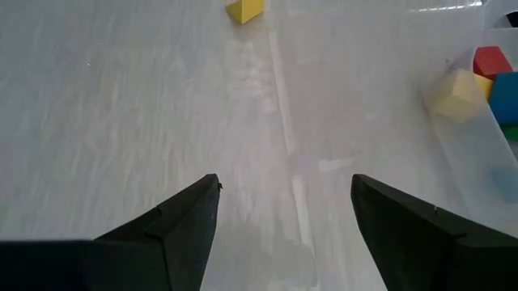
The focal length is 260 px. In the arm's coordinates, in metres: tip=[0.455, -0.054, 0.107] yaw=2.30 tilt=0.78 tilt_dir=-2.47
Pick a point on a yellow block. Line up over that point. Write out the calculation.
Yellow block: at (241, 12)
Going straight down, the gripper lands at: (263, 225)
Gap right in the picture ≈ -0.023 m
Gap up in the picture ≈ 0.199 m
Picture right, in the arm's axes = (cos(yaw), sin(yaw)) = (cos(2.30), sin(2.30)) = (-0.666, 0.746)
Picture up, in the arm's axes = (-sin(yaw), cos(yaw)) = (-0.746, -0.666)
Move = gap right × picture right + gap up × picture up = -0.023 × (-0.666, 0.746) + 0.199 × (-0.746, -0.666) = (-0.133, -0.150) m
New position = tip + move = (0.455, -0.054) + (-0.133, -0.150) = (0.322, -0.204) m
Distance to move = √((-0.133)² + (-0.150)²) = 0.200 m
Lined up before the move (within 0.02 m)? 0.200 ≥ 0.02, so no
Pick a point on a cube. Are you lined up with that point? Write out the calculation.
Cube: at (491, 64)
Going straight down, the gripper lands at: (263, 225)
Gap right in the picture ≈ 0.199 m
Gap up in the picture ≈ 0.132 m
Picture right, in the arm's axes = (cos(yaw), sin(yaw)) = (cos(2.30), sin(2.30)) = (-0.666, 0.746)
Picture up, in the arm's axes = (-sin(yaw), cos(yaw)) = (-0.746, -0.666)
Move = gap right × picture right + gap up × picture up = 0.199 × (-0.666, 0.746) + 0.132 × (-0.746, -0.666) = (-0.231, 0.061) m
New position = tip + move = (0.455, -0.054) + (-0.231, 0.061) = (0.224, 0.007) m
Distance to move = √((-0.231)² + 0.061²) = 0.239 m
Lined up (within 0.02 m)? 0.239 ≥ 0.02, so no
